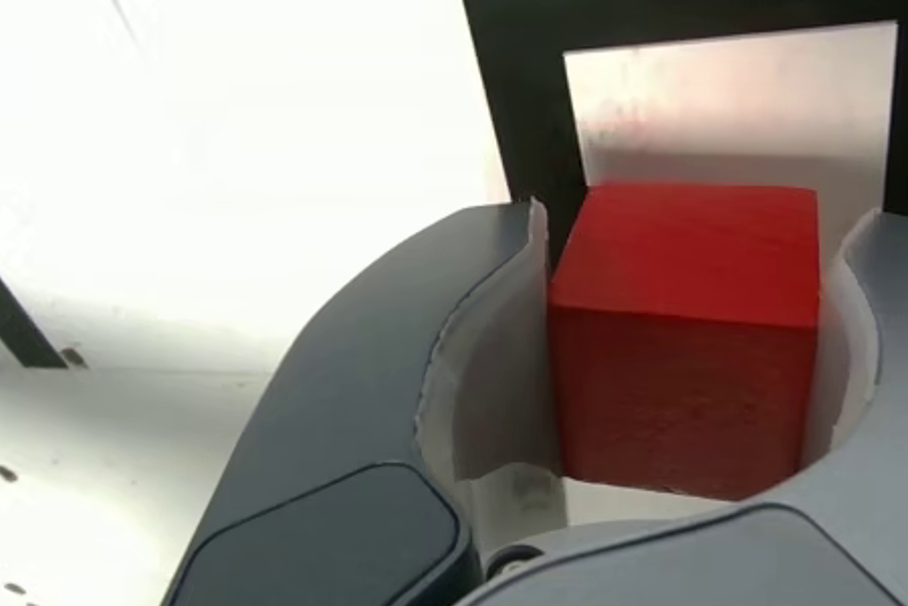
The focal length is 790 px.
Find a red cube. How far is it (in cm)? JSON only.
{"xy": [683, 328], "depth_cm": 11.3}
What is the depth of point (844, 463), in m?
0.067
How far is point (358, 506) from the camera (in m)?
0.073
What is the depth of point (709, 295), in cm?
11.5
